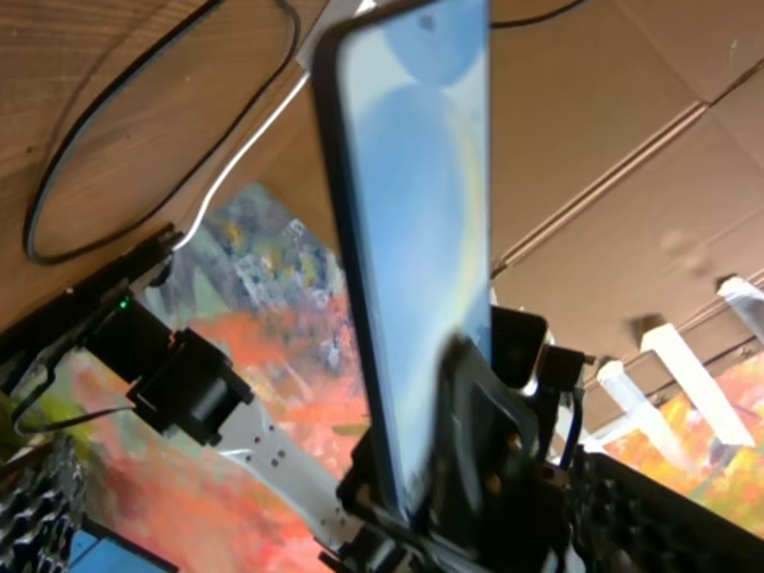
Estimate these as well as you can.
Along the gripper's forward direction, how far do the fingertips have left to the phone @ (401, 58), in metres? 0.055 m along the approach axis.
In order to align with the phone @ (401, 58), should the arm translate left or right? It's right for the phone @ (401, 58).
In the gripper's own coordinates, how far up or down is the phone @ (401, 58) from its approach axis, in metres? Jog 0.067 m up.
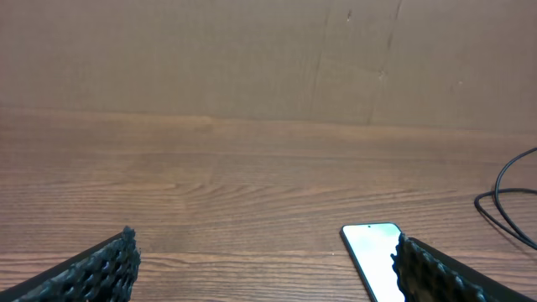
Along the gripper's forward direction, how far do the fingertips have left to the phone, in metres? 0.175 m along the approach axis.
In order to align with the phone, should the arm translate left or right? It's right for the phone.
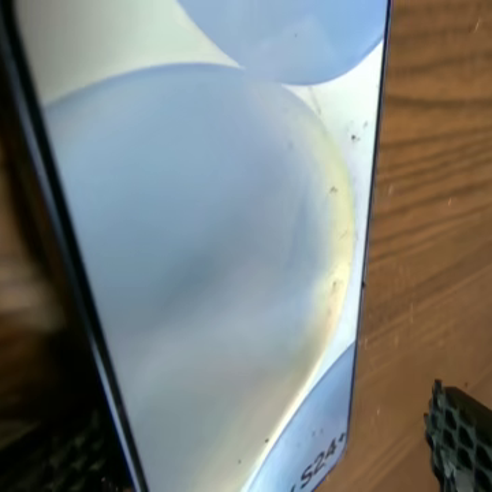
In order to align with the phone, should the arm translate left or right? It's left for the phone.
